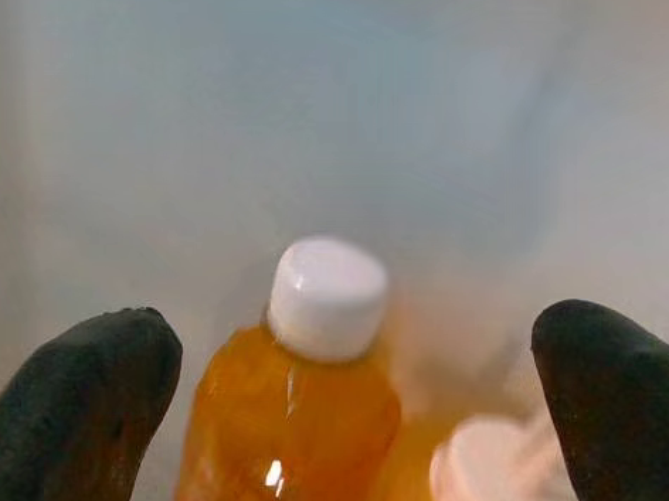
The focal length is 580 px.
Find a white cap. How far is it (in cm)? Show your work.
Position in the image: (330, 288)
Opposite edges: (316, 360), (340, 240)
Apparent span = sqrt((340 - 316)**2 + (360 - 240)**2) = 122 px
Physical span ~ 3.1 cm
Depth = focal length * physical span / apparent span = 580 * 3.1 / 122 = 14.7 cm
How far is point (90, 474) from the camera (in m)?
0.069
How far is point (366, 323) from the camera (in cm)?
14.3
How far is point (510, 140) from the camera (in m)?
0.143
